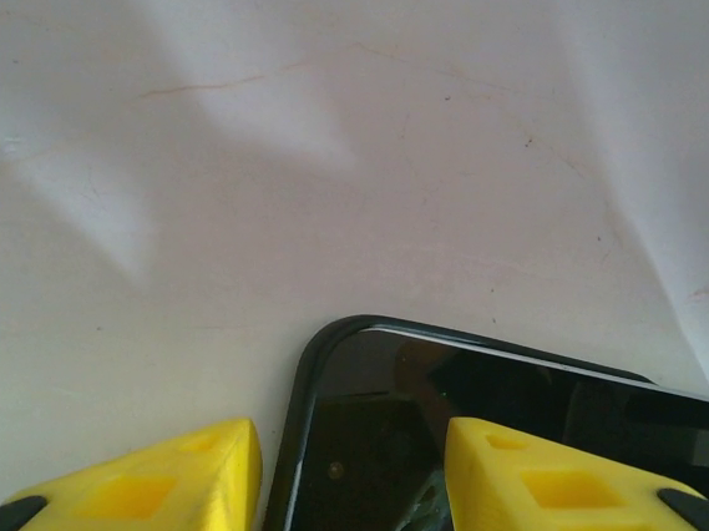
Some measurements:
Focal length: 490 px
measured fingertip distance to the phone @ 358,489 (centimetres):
1.2
